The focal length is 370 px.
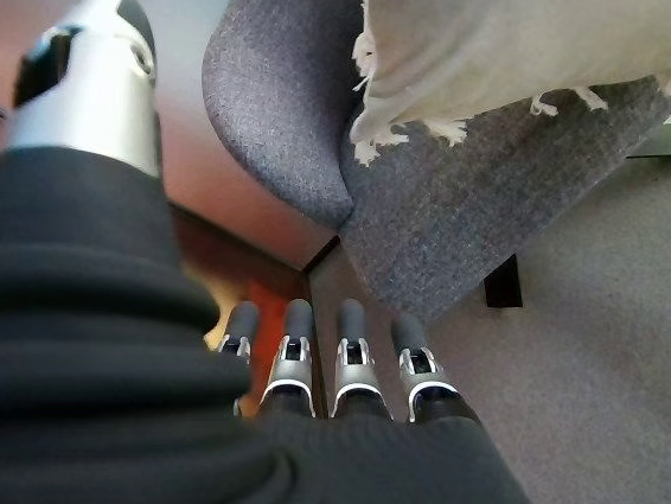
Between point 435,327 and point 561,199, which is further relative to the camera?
point 435,327

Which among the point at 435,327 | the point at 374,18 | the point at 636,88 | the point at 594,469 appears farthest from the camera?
the point at 435,327

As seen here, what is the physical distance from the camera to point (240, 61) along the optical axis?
2.697 feet

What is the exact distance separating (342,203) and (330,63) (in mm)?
437

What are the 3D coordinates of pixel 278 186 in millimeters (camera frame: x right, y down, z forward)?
(-110, -122, 672)

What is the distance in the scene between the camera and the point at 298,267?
1.55 meters

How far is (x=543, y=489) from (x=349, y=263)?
83.1cm

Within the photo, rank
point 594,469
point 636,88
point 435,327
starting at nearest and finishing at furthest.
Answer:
point 636,88 < point 594,469 < point 435,327

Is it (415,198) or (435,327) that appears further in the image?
(435,327)

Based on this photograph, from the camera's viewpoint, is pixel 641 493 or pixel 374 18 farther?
pixel 641 493

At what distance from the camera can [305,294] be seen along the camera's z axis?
1418 mm

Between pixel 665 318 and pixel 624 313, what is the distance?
53 millimetres

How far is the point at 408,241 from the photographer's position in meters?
0.56

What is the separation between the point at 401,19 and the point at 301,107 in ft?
1.95

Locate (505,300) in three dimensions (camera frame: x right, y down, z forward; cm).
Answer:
(35.5, 10.1, 82.5)

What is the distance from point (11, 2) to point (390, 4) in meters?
1.16

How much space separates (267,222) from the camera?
139.7 cm

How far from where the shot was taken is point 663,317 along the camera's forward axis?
2.101ft

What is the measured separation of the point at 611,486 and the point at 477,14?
2.179 ft

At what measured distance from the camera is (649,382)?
61.5cm

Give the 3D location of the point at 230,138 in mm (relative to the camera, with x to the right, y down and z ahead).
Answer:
(-205, -220, 691)

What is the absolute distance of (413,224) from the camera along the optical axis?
21.88 inches

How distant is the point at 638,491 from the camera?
1.858ft
